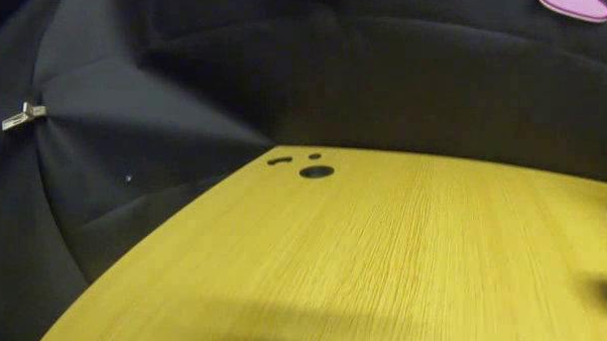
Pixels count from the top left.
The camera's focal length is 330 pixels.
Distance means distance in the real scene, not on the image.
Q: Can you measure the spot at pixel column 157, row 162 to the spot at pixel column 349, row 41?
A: 42.4 centimetres
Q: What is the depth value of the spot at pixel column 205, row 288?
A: 25.4 centimetres
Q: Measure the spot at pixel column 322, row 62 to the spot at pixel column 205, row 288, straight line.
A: 40.8 centimetres
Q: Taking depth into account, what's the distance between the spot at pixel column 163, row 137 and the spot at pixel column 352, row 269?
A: 50.4 centimetres
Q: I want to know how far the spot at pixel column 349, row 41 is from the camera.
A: 46.7 centimetres
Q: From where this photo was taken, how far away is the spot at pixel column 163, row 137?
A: 60.3 centimetres
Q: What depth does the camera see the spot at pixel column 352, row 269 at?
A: 25.7 centimetres
